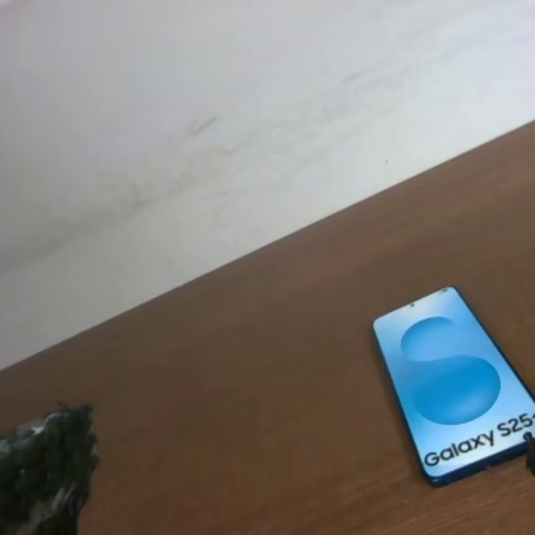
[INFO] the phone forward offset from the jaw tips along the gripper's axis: 15.4 centimetres
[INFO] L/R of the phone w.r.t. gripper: Right
